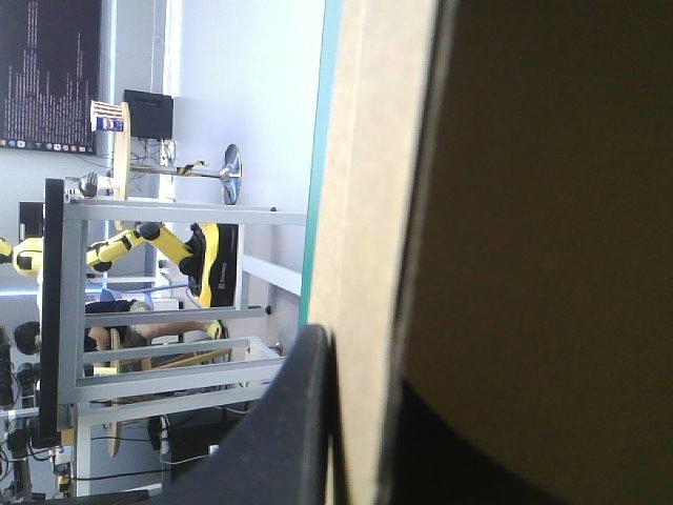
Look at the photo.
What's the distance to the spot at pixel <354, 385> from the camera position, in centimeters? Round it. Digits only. 9
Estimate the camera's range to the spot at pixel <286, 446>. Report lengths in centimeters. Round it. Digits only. 7
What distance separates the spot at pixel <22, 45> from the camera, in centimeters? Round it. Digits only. 333
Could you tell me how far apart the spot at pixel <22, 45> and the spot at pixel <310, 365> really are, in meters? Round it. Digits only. 3.96
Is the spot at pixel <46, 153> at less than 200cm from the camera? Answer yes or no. No
